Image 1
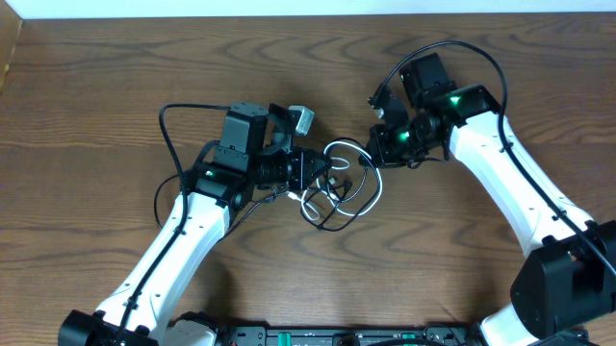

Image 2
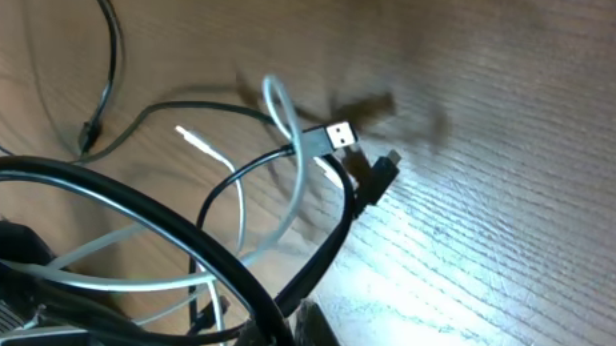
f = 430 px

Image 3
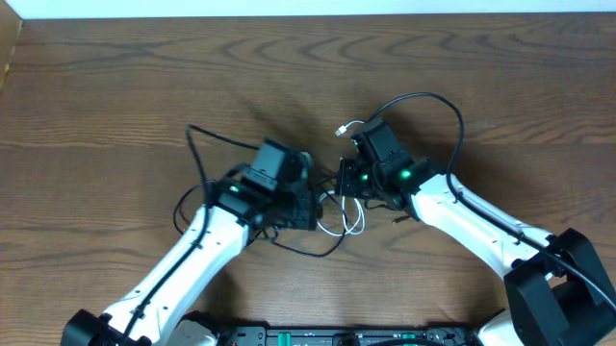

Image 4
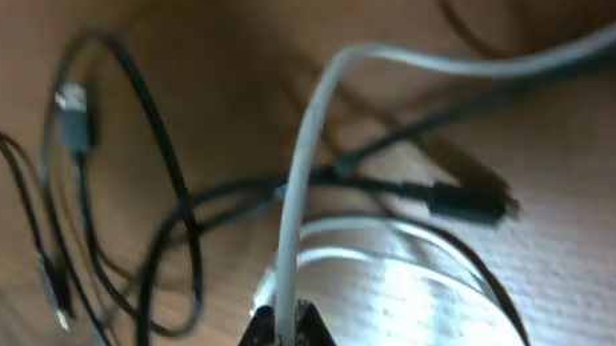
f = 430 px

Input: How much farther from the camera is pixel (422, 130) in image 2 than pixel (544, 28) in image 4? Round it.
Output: 4 in.
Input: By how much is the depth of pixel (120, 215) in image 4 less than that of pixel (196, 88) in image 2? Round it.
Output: 3 in.
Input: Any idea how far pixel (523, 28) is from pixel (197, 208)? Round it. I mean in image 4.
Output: Around 6 in.
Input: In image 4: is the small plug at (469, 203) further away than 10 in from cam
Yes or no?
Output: No.
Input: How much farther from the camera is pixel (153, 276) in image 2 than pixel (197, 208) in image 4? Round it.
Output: 7 in.
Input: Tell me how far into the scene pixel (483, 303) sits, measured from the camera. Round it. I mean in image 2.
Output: Around 9 in.
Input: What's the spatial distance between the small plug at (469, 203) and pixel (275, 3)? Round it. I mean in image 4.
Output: Around 4 in.
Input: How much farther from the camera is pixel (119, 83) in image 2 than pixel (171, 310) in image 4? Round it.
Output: 5 in.
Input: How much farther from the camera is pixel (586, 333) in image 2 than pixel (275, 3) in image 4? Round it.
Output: 2 in.
